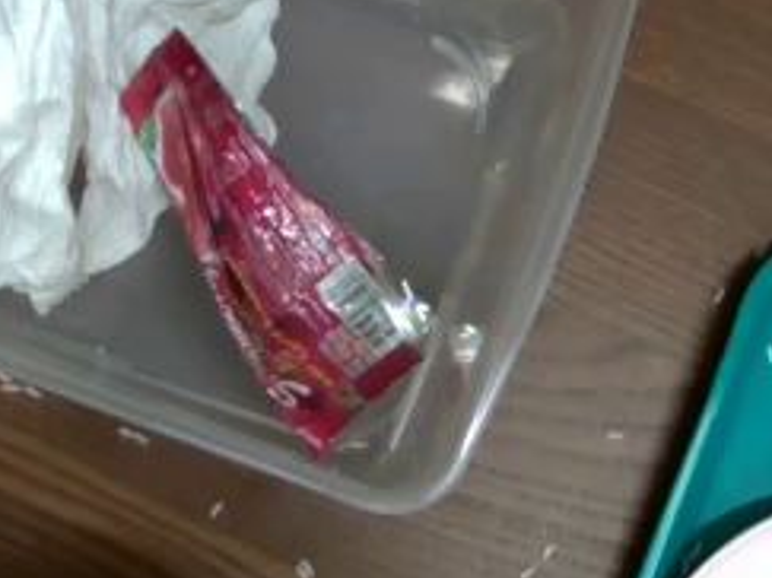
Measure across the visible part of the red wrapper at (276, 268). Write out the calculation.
Actual size ≈ 13.0 cm
Opposite edges: (131, 87), (377, 394)
Size in the image = √((377 − 131)² + (394 − 87)²) = 393 px
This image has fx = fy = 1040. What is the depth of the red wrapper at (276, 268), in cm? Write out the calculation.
Distance from the camera = focal length × actual size ÷ size in the image = 1040 × 13.0 ÷ 393 = 34.4 cm
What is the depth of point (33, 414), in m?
0.359
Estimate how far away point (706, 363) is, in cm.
36.5
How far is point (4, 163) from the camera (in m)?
0.346
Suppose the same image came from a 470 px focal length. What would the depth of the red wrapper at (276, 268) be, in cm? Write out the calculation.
Distance from the camera = focal length × actual size ÷ size in the image = 470 × 13.0 ÷ 393 = 15.5 cm
